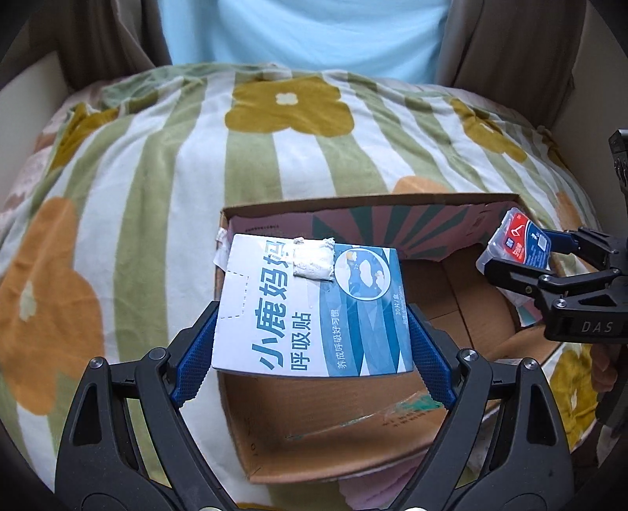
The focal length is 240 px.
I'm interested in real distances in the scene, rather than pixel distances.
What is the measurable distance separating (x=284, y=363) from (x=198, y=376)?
36 millimetres

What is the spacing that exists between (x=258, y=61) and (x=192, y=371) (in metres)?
0.966

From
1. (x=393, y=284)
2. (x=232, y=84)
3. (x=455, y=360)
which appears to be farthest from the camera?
(x=232, y=84)

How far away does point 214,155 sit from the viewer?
28.9 centimetres

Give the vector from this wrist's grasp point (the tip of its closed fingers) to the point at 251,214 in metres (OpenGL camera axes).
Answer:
(-0.045, 0.054, -0.038)

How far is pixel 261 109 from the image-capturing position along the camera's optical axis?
0.406m

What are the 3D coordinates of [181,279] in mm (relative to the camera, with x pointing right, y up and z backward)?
(-132, -39, -213)

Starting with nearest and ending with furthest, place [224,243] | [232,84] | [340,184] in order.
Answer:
1. [224,243]
2. [340,184]
3. [232,84]

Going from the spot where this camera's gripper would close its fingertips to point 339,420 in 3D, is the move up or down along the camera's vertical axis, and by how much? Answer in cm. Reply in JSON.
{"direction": "down", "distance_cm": 12.0}

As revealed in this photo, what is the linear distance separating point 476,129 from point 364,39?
1.818 feet

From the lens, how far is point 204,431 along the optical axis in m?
0.149

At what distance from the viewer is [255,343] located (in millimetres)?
87

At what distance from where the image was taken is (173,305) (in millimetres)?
200

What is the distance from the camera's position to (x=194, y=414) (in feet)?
0.510

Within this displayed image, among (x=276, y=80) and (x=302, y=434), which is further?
(x=276, y=80)

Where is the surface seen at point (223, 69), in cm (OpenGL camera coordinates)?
(-23.3, 43.8, -47.4)

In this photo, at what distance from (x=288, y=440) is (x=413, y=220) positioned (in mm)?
223

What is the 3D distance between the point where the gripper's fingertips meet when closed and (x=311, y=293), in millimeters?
30

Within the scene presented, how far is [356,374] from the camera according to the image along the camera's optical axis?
85mm

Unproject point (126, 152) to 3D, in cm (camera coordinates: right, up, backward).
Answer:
(-27.1, 12.6, -25.3)

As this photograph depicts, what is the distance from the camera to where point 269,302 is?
0.097 metres

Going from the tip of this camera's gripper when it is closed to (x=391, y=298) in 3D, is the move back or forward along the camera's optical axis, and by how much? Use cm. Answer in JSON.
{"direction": "back", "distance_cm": 2.4}

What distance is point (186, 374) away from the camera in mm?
67

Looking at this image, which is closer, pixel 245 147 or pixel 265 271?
pixel 265 271

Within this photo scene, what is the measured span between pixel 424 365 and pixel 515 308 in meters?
0.253

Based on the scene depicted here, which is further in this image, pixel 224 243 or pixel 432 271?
pixel 432 271

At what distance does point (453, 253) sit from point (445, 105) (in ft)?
1.645
